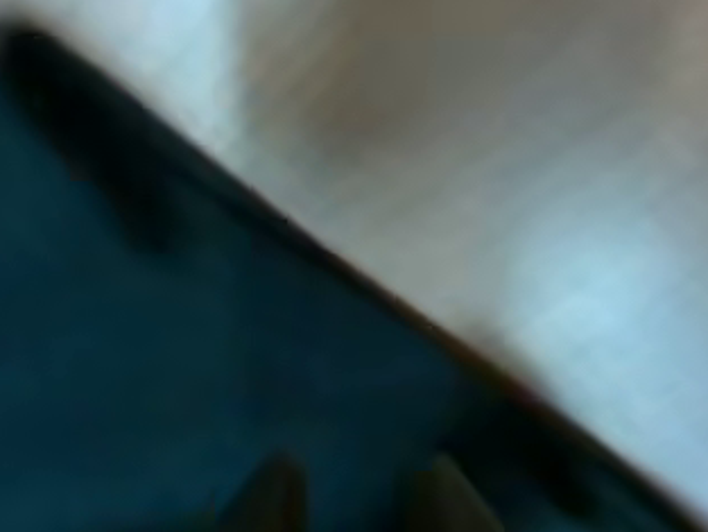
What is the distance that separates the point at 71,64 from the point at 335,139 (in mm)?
57

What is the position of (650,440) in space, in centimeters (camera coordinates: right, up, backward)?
(7.8, -4.6, -19.5)

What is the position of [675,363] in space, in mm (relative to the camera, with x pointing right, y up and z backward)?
(80, -24, -184)

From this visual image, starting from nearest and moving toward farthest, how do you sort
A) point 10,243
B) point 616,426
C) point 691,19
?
point 691,19, point 10,243, point 616,426

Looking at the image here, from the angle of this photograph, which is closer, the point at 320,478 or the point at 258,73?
the point at 258,73

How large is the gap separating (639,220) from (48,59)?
132mm

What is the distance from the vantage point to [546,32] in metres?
0.145

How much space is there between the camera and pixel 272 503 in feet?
0.260

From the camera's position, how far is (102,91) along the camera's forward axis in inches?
5.95

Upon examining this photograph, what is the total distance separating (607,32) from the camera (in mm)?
145

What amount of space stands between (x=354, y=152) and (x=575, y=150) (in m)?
0.048

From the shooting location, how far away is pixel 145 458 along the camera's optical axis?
19.9 centimetres

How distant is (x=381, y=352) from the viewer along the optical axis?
18.2 centimetres

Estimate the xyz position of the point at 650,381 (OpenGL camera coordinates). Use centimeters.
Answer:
(7.5, -2.9, -18.6)

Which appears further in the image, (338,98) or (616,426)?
(616,426)

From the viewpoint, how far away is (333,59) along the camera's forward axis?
5.81 inches

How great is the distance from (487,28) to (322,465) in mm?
120

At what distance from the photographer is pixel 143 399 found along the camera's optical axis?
0.623ft

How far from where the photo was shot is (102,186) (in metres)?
0.162

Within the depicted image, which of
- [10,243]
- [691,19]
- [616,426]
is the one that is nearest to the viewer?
[691,19]

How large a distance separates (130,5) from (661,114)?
112 millimetres

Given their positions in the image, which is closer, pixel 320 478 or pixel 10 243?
pixel 10 243

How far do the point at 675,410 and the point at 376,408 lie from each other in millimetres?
77
